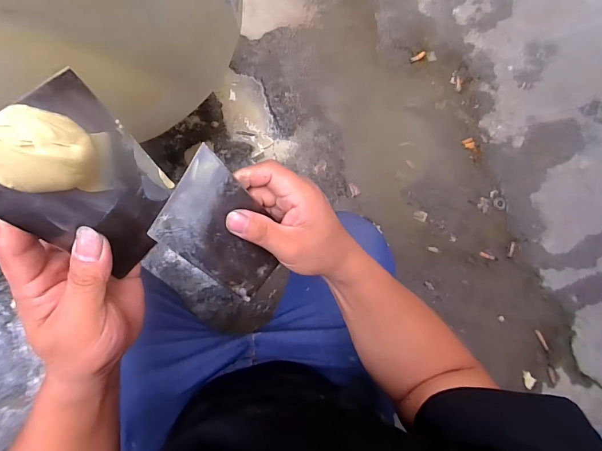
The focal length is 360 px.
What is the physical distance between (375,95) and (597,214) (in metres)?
0.692

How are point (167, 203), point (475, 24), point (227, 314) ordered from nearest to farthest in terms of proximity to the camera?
point (167, 203) → point (227, 314) → point (475, 24)

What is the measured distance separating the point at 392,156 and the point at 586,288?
62.2 cm

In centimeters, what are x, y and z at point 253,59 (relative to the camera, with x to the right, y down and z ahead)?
(-12.8, -43.5, 94.7)

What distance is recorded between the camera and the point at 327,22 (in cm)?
99.6

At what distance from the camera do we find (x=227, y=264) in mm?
304

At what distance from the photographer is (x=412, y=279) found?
3.300ft

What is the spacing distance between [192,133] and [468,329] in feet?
2.905

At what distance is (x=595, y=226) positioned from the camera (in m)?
1.089

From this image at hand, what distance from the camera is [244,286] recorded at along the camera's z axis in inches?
12.77

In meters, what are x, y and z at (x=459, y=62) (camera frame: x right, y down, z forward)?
(0.440, -0.461, 1.072)

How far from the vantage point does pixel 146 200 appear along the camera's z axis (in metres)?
0.228

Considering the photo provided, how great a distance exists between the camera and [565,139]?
105.6cm

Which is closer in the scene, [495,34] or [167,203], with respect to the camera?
[167,203]

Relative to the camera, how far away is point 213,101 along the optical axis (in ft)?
2.998

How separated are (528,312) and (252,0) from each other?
44.05 inches

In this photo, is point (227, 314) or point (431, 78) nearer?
point (227, 314)

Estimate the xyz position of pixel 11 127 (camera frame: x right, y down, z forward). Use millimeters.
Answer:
(-123, -41, 143)

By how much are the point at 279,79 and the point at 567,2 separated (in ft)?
2.433

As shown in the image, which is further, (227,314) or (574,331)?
(574,331)

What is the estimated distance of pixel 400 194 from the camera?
3.254 feet

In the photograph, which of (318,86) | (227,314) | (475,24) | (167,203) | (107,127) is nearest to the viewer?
(107,127)

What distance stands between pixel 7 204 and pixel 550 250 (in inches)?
47.19
